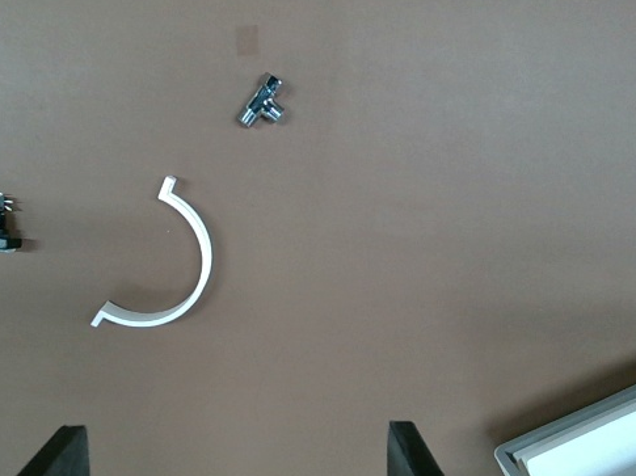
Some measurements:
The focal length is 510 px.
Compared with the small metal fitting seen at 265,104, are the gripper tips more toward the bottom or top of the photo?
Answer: The gripper tips are closer to the bottom edge than the small metal fitting seen at 265,104.
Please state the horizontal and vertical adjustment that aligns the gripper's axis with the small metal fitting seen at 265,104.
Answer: It's 0.2 cm right and 17.5 cm up in the gripper's frame.
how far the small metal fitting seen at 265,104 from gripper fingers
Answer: The gap is 42.3 cm.
